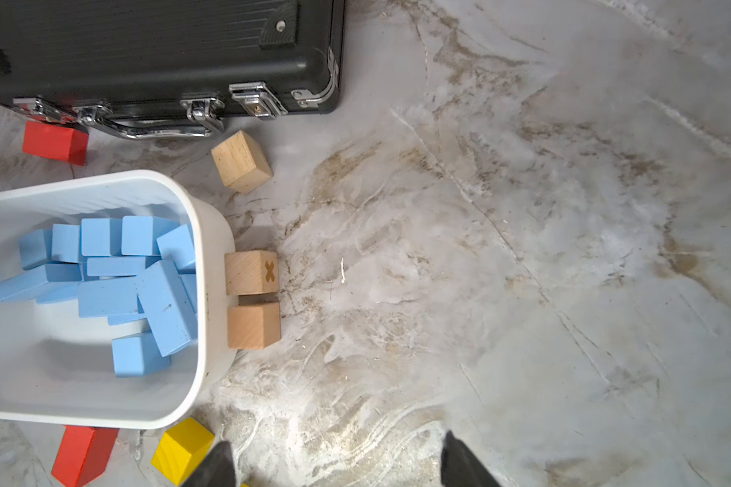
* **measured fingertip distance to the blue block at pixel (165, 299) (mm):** 203
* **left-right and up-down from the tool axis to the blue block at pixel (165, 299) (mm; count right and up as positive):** (-132, -42)
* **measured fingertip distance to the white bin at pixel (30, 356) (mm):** 360
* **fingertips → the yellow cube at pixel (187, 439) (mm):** 223
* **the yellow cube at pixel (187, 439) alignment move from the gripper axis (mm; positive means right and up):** (-123, -144)
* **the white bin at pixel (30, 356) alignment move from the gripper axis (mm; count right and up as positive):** (-291, -118)
